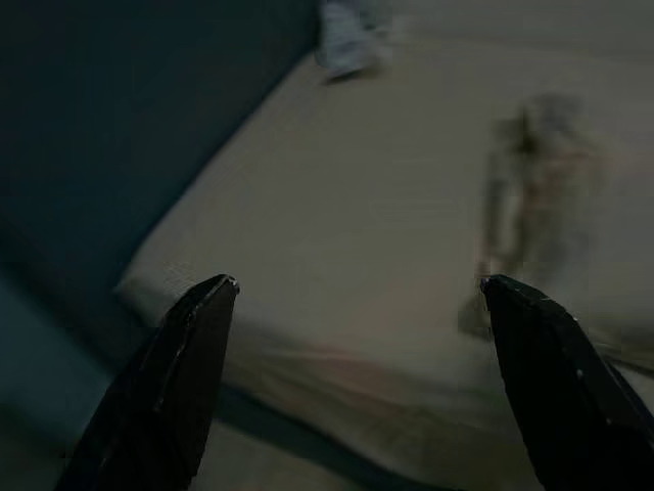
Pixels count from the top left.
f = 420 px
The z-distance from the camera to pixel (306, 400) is 50.7 centimeters.
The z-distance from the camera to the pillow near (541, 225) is 44.8 centimeters.
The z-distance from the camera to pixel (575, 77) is 81.8 centimeters.
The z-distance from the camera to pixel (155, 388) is 6.9 centimeters.
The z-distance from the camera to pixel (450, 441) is 43.8 centimeters.
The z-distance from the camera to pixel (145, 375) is 7.1 centimeters.
